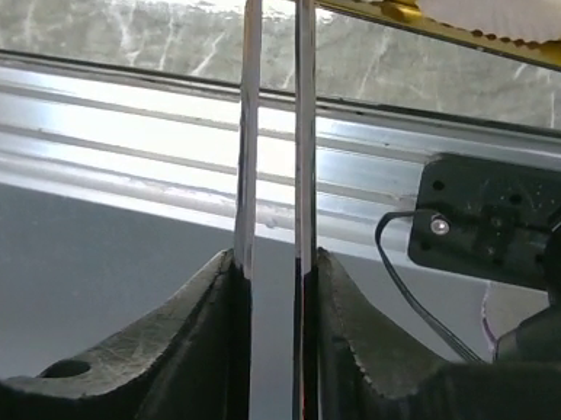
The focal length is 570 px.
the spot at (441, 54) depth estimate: 28 centimetres
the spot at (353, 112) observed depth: 31 centimetres
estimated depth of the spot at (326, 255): 14 centimetres
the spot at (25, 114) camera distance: 38 centimetres
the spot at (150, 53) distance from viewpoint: 33 centimetres
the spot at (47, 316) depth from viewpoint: 47 centimetres
